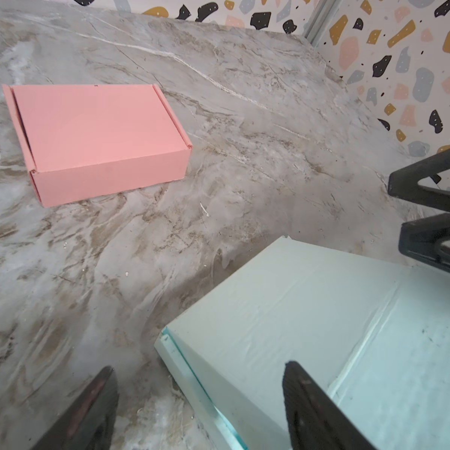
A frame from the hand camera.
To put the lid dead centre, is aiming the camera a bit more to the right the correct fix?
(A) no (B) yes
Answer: B
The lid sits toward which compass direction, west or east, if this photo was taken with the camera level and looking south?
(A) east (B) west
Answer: B
